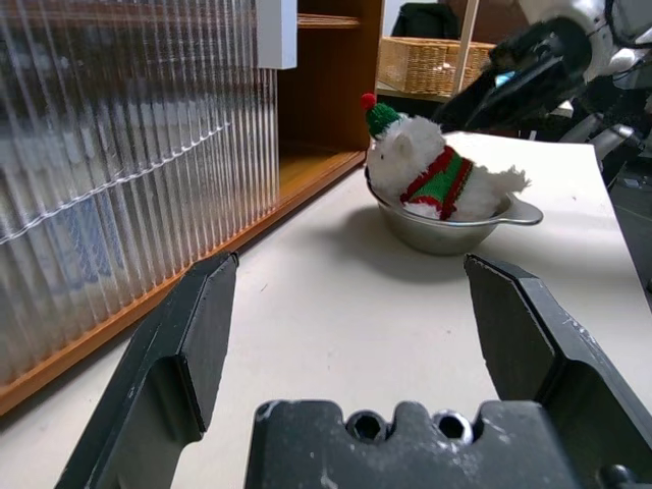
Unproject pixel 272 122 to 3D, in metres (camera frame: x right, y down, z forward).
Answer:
(-0.040, -0.095, 0.309)

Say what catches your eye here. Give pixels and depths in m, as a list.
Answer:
- shiny metal bowl [509,214]: 0.297 m

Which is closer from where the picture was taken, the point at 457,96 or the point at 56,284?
the point at 56,284

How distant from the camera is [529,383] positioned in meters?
0.08

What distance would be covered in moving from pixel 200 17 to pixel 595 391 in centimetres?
24.6

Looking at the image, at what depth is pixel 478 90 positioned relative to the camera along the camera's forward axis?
34.0 cm

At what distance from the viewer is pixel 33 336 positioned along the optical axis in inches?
7.10

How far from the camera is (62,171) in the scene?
17.4 cm

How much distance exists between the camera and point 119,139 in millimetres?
195

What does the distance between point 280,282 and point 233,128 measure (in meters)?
0.11

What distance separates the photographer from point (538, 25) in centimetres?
29.4

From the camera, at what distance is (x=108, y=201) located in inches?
7.76

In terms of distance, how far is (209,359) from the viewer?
0.261 feet

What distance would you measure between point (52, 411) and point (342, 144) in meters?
0.42

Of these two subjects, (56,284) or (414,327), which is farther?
(414,327)

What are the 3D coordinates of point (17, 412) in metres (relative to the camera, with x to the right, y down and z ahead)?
(-0.137, 0.074, 0.177)

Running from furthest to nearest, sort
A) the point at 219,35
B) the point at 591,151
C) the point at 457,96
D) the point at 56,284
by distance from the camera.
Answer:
the point at 591,151 > the point at 457,96 > the point at 219,35 > the point at 56,284

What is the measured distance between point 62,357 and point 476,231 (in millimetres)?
268
